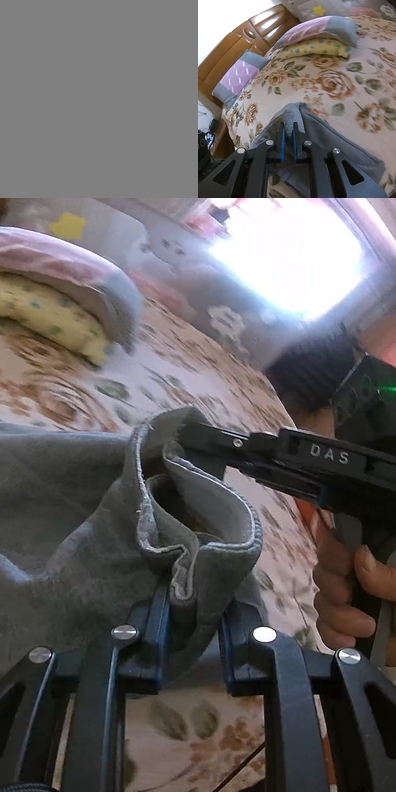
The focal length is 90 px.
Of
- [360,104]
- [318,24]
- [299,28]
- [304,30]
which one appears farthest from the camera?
[299,28]

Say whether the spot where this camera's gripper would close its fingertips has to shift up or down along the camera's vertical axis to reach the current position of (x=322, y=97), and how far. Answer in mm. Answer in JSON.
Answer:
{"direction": "up", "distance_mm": 46}

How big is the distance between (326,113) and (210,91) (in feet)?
3.520

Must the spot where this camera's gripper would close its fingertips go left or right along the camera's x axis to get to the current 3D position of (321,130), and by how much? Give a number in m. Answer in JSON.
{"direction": "right", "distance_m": 0.080}

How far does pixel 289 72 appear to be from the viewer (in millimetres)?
530

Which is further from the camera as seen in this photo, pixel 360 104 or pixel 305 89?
pixel 305 89

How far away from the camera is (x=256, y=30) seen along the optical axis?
867 mm

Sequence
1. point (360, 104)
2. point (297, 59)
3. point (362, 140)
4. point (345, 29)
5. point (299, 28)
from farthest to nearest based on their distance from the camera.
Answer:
1. point (297, 59)
2. point (299, 28)
3. point (345, 29)
4. point (360, 104)
5. point (362, 140)

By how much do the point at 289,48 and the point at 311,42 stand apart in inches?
7.15

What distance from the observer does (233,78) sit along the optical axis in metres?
0.719

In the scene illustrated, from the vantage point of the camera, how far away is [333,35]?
0.332 m

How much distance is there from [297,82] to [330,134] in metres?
0.297

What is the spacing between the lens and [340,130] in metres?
0.238

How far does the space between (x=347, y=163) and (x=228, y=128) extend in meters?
0.928

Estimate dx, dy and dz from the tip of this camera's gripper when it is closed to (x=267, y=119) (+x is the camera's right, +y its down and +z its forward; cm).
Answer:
(-12.0, 5.6, 27.2)

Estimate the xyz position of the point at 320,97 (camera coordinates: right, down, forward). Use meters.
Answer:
(0.086, -0.006, 0.341)

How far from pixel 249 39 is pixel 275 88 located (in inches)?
33.79

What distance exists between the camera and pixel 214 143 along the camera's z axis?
0.642 m

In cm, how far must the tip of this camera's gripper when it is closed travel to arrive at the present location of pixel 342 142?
15.9

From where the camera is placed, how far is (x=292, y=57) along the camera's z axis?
0.625 m

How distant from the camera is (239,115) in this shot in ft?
1.782

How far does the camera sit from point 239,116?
535 mm

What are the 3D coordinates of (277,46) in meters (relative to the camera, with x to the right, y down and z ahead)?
(-0.136, -0.384, 0.597)

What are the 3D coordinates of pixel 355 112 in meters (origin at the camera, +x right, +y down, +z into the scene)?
(0.178, 0.039, 0.240)

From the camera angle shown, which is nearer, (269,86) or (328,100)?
(328,100)

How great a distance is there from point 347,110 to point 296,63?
16.63 inches

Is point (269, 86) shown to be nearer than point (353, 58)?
No
